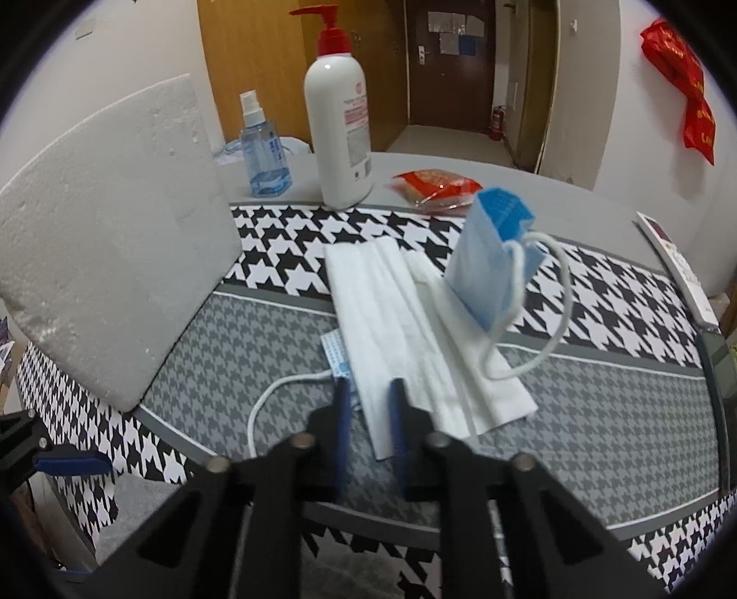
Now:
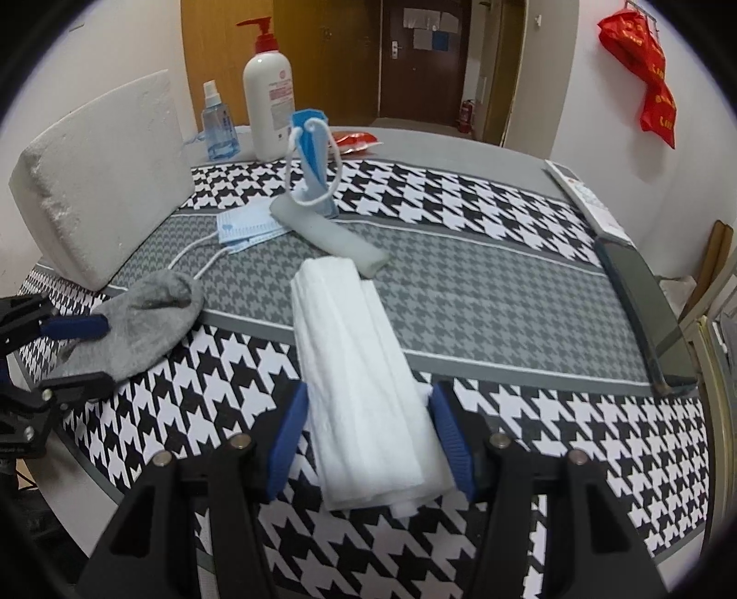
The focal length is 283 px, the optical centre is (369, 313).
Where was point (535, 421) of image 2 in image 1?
[646, 558]
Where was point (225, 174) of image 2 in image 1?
[281, 223]
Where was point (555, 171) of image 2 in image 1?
[649, 229]
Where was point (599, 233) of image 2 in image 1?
[697, 320]
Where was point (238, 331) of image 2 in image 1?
[384, 540]
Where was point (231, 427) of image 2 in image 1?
out of view
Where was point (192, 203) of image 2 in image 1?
[243, 274]
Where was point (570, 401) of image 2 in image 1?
[670, 531]
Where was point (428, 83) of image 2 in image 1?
[458, 89]
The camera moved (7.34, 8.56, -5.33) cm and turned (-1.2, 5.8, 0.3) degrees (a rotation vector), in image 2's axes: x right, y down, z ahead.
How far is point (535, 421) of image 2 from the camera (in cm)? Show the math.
Match in image 1: (646, 558)
Lens distortion: too large to triangulate
Estimated depth ≈ 11.6 cm
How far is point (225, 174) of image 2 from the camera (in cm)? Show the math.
Match in image 1: (281, 223)
Lens distortion: too large to triangulate
Estimated depth ≈ 28.9 cm
